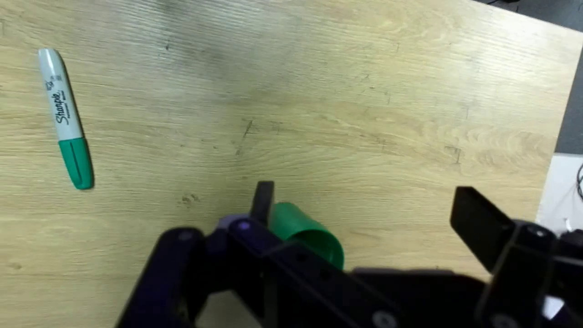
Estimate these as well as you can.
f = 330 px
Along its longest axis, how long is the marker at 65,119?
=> 5.5 inches
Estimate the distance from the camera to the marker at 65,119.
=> 12.8 inches
